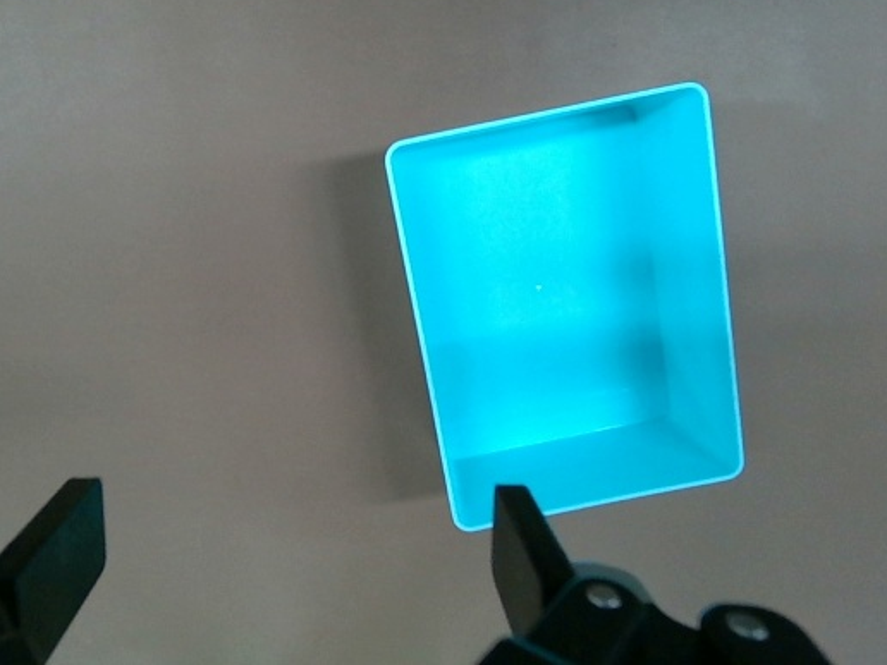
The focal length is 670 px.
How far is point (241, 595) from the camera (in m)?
0.654
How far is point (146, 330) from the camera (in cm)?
60.6
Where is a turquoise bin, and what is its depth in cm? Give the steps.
Position in the image: (559, 231)
Endpoints: (420, 336), (725, 279)
Apparent size = sqrt((725 - 420)**2 + (336 - 279)**2) = 310 px
True size ~ 25.3 cm
Depth = focal length * true size / apparent size = 670 * 25.3 / 310 = 54.7 cm
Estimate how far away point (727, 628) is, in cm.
9.5
